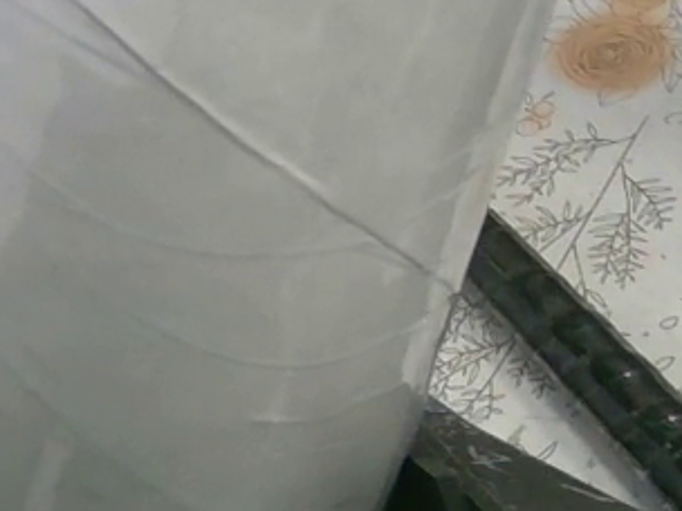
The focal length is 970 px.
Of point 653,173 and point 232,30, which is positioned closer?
point 232,30

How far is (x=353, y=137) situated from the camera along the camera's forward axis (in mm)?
68

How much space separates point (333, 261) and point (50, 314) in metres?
0.02

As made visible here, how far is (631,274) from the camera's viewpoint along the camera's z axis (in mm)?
361

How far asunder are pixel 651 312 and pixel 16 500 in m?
0.30

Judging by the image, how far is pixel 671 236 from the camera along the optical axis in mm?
366

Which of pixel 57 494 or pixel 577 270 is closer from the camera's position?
pixel 57 494

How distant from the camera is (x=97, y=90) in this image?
0.204 ft

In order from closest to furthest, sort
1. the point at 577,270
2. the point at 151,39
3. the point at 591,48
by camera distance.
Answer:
the point at 151,39 → the point at 577,270 → the point at 591,48

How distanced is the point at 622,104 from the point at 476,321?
0.364ft

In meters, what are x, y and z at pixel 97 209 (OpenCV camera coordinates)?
(-0.017, -0.003, 0.066)

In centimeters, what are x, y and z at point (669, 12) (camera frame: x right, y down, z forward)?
(13.1, -9.9, 42.5)

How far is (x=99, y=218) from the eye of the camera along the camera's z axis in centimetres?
6.6

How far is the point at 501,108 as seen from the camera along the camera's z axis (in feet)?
0.25

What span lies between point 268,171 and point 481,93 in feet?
0.06

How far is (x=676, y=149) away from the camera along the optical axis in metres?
0.39

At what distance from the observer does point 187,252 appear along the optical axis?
68 mm

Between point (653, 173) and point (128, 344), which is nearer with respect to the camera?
point (128, 344)

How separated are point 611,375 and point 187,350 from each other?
0.26 meters

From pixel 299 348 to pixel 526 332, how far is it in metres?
0.27

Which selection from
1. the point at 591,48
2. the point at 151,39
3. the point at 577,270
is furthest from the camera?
the point at 591,48

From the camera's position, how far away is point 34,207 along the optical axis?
0.07 metres

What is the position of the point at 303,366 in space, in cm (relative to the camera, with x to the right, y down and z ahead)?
(-0.3, 0.9, 7.7)
